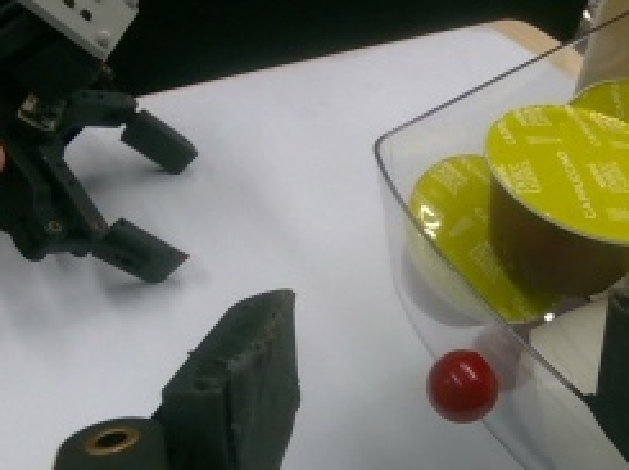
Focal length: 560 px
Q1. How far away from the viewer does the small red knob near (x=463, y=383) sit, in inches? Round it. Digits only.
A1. 5

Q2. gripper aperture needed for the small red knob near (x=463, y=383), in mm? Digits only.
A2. 17

